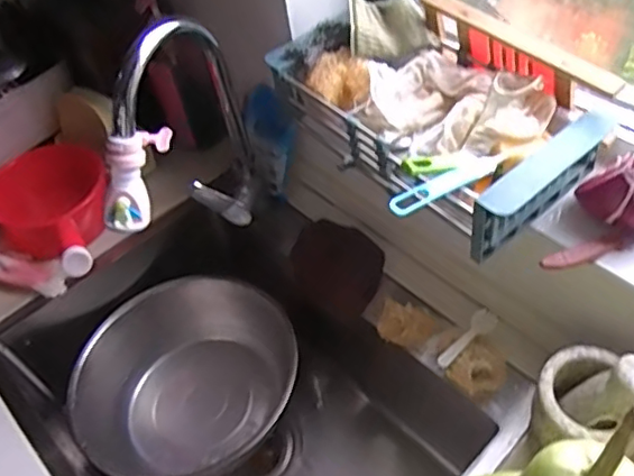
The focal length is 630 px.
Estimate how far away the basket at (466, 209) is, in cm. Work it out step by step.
Endpoints: (266, 57), (591, 171)
Real size ≈ 40.5 cm
Size in the image = √((591 − 266)² + (171 − 57)²) = 344 px
Depth = focal length × real size / size in the image = 630 × 40.5 / 344 = 74.2 cm
